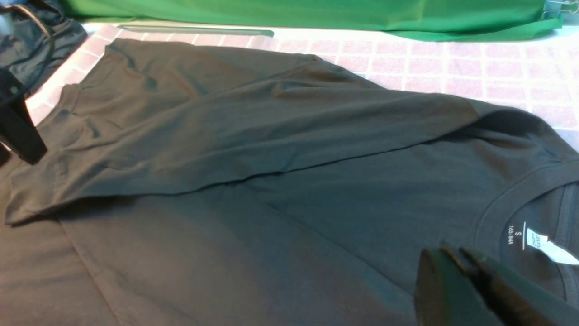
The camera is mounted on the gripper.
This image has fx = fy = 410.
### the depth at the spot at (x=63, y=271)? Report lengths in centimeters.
41.7 cm, roughly.

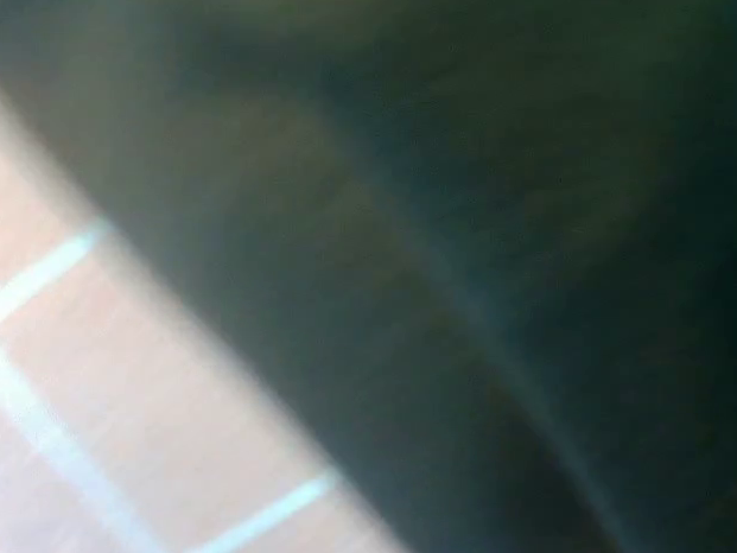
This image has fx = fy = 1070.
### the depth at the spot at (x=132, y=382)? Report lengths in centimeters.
16.3 cm, roughly.

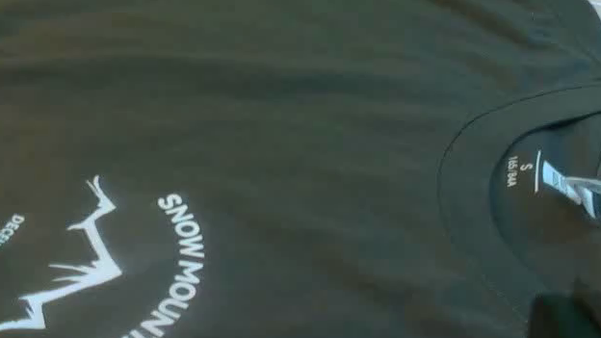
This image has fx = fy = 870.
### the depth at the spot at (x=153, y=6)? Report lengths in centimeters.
45.2 cm, roughly.

